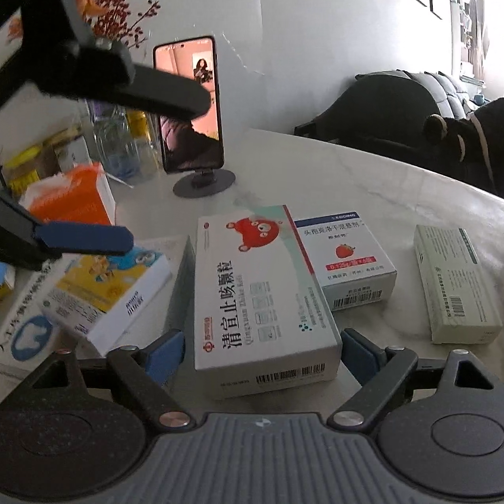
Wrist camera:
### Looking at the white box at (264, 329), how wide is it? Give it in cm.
Probably around 7.2 cm.

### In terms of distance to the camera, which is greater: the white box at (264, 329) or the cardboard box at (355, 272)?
I'd go with the cardboard box.

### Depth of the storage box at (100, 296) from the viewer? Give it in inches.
That's 6.3 in.

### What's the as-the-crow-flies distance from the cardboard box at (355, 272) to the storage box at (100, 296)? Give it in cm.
That's roughly 16.3 cm.

